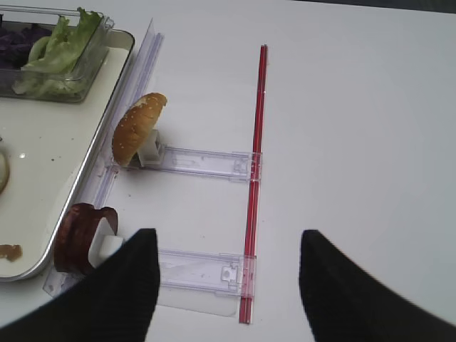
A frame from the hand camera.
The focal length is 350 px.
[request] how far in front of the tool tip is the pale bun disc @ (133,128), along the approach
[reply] Approximately 22.9 cm
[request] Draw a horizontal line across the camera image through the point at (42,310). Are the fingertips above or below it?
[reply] Above
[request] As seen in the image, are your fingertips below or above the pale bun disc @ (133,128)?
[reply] Below
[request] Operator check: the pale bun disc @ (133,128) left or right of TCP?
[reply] Left
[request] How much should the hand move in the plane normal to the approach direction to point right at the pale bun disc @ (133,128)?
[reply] Left 9.2 cm / down 2.2 cm
